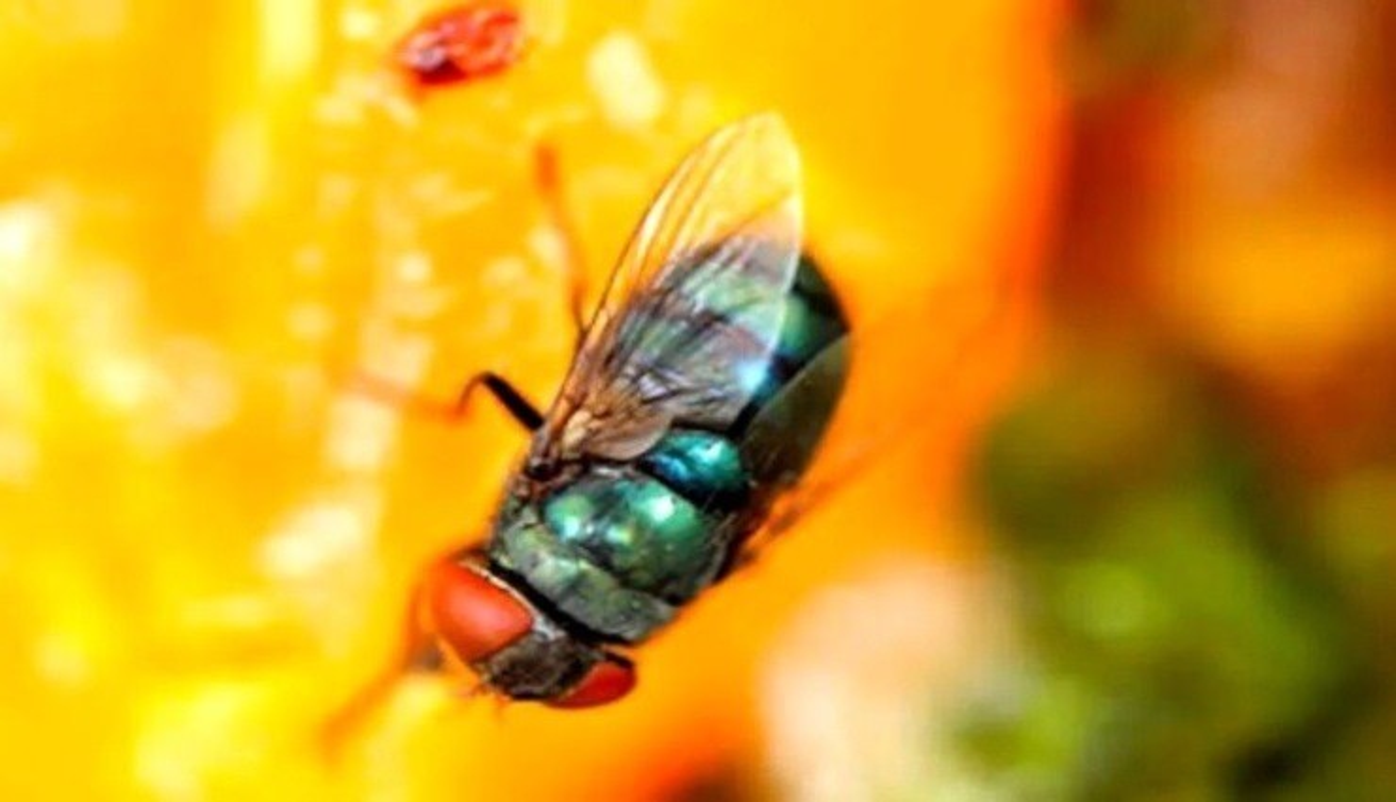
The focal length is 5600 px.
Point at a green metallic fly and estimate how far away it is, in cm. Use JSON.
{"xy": [655, 433], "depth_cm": 9.7}
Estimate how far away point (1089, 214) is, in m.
0.112
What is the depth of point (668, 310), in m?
0.096
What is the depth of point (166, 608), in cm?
10.0
